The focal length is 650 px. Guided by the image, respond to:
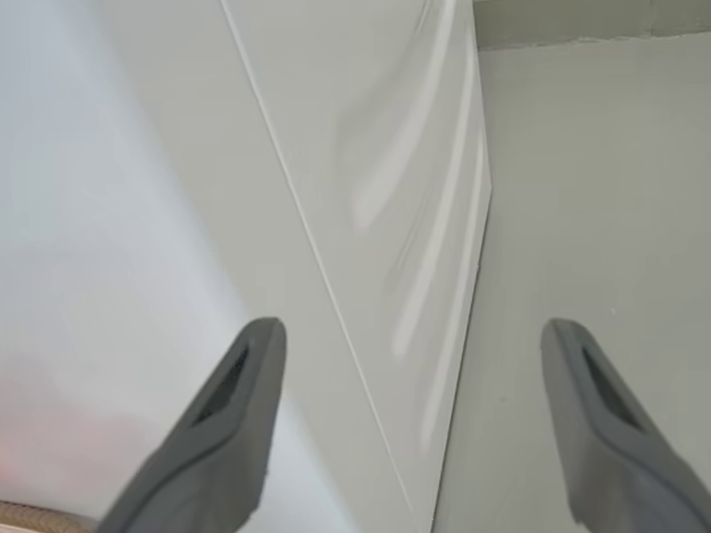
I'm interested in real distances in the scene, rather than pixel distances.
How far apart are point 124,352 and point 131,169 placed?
9.0 cm

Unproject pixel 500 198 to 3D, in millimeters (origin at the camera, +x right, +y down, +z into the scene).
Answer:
(163, -75, 708)

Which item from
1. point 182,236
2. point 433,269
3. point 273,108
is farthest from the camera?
point 433,269

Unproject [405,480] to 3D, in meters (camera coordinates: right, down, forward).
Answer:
(0.030, 0.127, 0.386)

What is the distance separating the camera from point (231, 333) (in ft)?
0.68

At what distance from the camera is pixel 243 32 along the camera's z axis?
191 millimetres

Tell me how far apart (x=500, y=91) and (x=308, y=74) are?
67.7cm

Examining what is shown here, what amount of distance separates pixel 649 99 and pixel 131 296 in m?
0.75

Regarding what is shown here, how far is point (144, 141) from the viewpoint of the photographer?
6.21 inches

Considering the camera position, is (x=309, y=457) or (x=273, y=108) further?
(x=309, y=457)

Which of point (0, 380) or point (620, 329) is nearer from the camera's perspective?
point (0, 380)

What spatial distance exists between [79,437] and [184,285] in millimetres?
140

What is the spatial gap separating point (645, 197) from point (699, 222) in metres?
0.06

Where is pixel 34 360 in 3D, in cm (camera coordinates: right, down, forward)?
(-12.0, 3.6, 25.0)

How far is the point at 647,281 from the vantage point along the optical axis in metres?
0.58

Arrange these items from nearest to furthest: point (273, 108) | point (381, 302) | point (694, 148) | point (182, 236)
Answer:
1. point (182, 236)
2. point (273, 108)
3. point (381, 302)
4. point (694, 148)

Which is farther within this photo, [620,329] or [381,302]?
[620,329]

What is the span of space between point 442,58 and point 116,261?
322mm

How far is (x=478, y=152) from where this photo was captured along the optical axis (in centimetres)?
60.1

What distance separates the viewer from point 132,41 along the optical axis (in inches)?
5.82

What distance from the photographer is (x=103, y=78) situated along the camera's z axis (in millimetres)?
146

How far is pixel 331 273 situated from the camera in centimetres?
26.6

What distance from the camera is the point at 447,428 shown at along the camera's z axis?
0.50 meters
